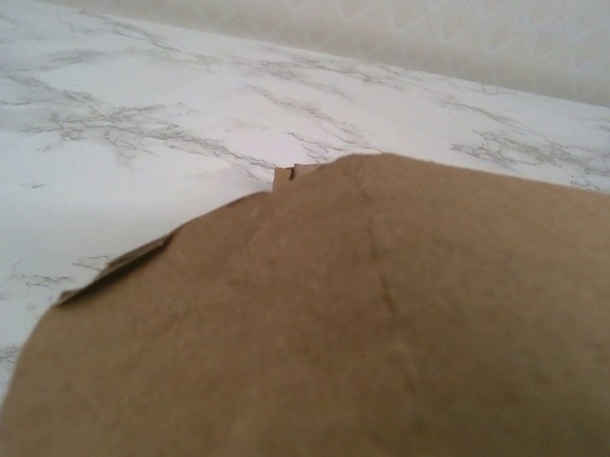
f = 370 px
Operator: Please identify which of the spot at (x=278, y=161) and the spot at (x=265, y=29) is nearest the camera.
A. the spot at (x=265, y=29) B. the spot at (x=278, y=161)
Robot: B.
Operator: What's the camera's distance to the spot at (x=111, y=142)?
A. 86.3 centimeters B. 38.7 centimeters C. 25.9 centimeters D. 57.8 centimeters
Robot: C.
Operator: does the spot at (x=215, y=99) sit further than 41 centimeters away from the lens
A. Yes B. No
Robot: B.
Operator: From the camera, how far is the spot at (x=179, y=139)?
A. 9.3 centimeters B. 16.0 centimeters C. 47.5 centimeters D. 27.6 centimeters
Robot: D.
Operator: How far from the camera would you say the spot at (x=172, y=136) is?
A. 17.7 centimeters B. 11.3 centimeters C. 7.2 centimeters D. 27.7 centimeters
Robot: D.
Operator: Estimate the real-world distance between the spot at (x=172, y=136) and the spot at (x=179, y=139).
Robot: 0.6 centimeters.
